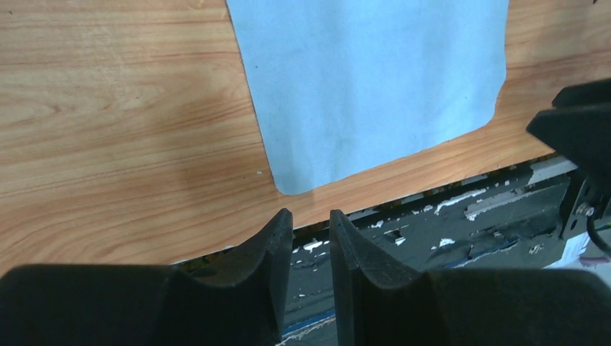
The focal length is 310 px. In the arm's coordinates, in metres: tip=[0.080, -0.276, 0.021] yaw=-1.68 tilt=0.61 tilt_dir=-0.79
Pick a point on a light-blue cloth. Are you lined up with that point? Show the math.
Light-blue cloth: at (376, 73)
Where the gripper would land if it went straight down: (298, 201)
Error right in the image ≈ 0.039 m
Error up in the image ≈ 0.063 m
Image right, in the arm's axes = (cos(yaw), sin(yaw)) = (cos(-1.68), sin(-1.68)) = (-0.109, -0.994)
Image up, in the arm's axes = (-sin(yaw), cos(yaw)) = (0.994, -0.109)
Move = error right × image right + error up × image up = 0.039 × (-0.109, -0.994) + 0.063 × (0.994, -0.109) = (0.058, -0.046) m
New position = tip + move = (0.080, -0.276) + (0.058, -0.046) = (0.138, -0.322) m
Length of the move = √(0.058² + (-0.046)²) = 0.074 m
Lined up (within 0.02 m)? 0.074 ≥ 0.02, so no
